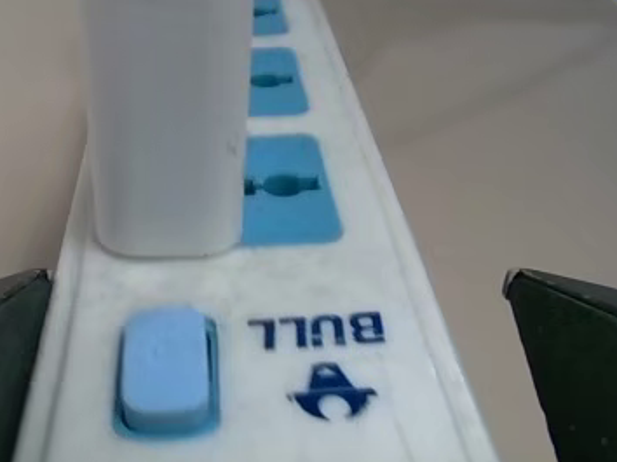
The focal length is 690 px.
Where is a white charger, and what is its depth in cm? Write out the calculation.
Pixel: (162, 67)
Edge pixels: (86, 69), (248, 69)
Span in the image = 248 − 86 = 162 px
True span ≈ 2.1 cm
Depth = focal length × true span ÷ span in the image = 690 × 2.1 ÷ 162 = 8.9 cm
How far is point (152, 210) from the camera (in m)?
0.10
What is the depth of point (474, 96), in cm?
21.5
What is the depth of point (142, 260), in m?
0.10
